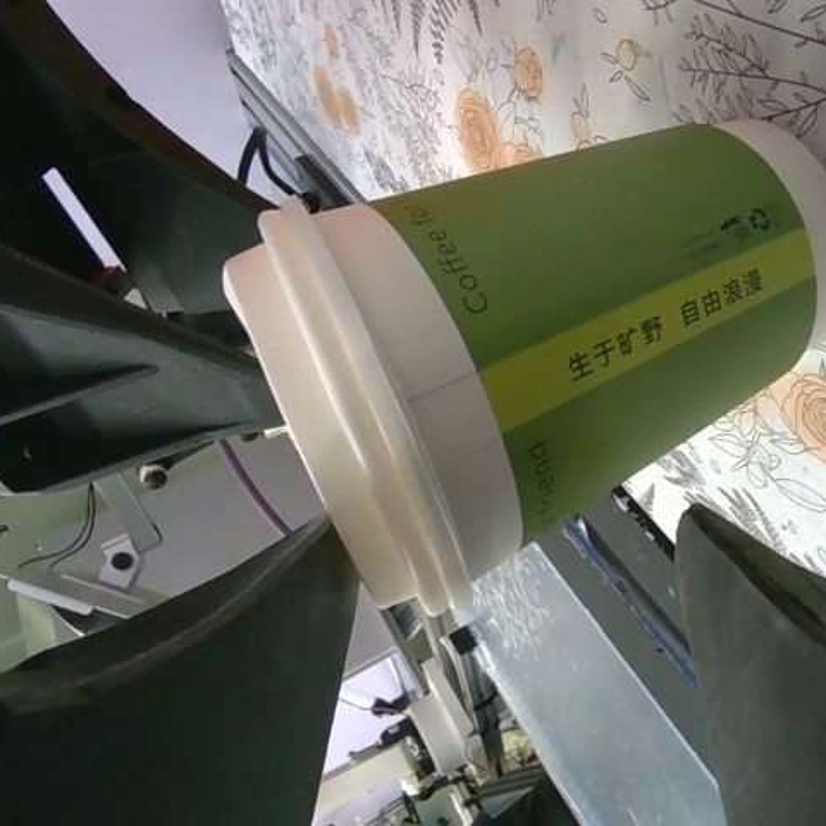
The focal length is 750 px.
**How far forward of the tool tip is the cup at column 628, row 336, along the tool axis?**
13 millimeters more.

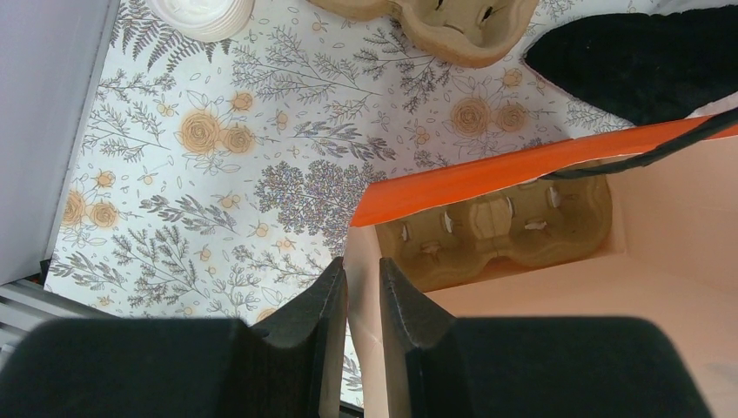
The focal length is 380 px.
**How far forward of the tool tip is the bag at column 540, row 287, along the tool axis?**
75 millimeters more.

